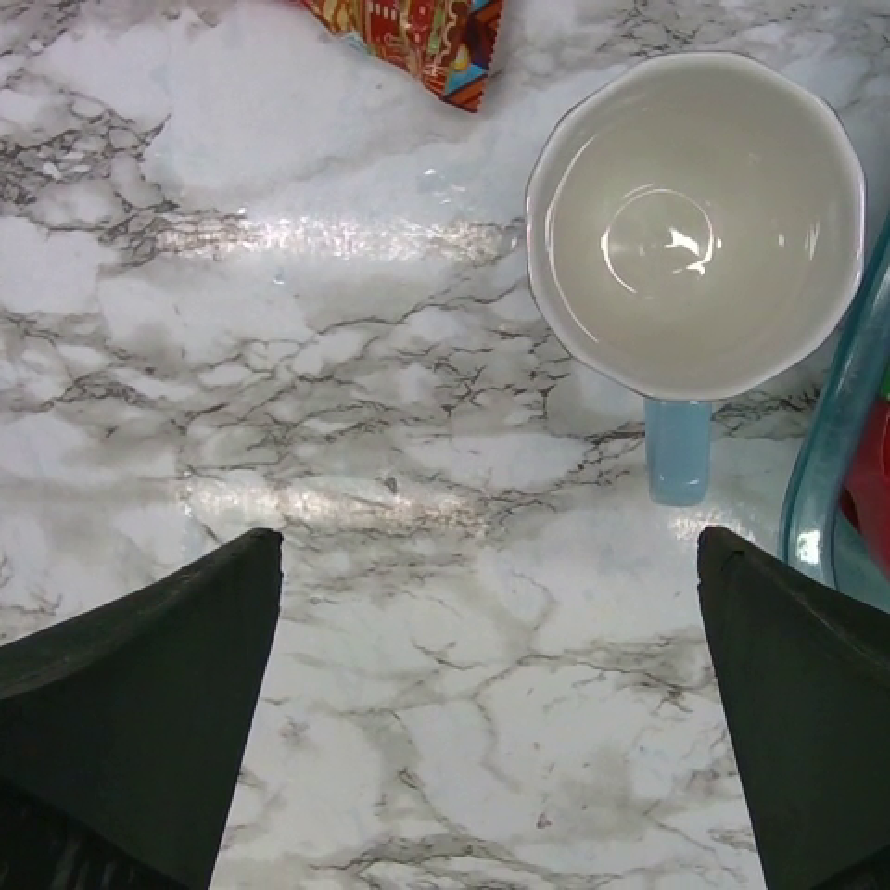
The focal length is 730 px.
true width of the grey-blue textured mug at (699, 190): 0.082 m
